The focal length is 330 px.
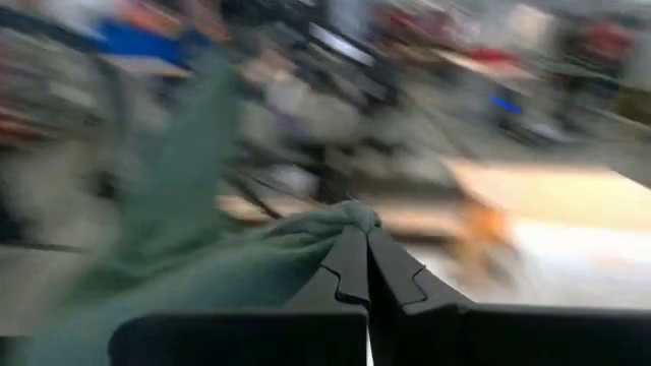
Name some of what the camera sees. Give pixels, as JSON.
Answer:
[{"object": "garment", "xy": [341, 222]}]

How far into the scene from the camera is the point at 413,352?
5.5cm

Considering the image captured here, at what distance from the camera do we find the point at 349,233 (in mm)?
97

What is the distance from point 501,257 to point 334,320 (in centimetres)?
87.0

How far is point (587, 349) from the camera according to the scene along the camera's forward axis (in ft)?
0.113

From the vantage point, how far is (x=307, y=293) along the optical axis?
6.3 cm

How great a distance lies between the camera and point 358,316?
3.5cm

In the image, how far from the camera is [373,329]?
0.082 meters

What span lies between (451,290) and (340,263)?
24mm

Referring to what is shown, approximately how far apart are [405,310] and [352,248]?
0.028 meters

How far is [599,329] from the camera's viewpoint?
0.034 m

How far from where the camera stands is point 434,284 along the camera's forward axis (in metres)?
0.067

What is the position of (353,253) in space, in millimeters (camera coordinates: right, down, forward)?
(7, 17, 82)

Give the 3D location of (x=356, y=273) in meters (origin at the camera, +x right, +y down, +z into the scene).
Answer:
(0.007, 0.019, 0.071)
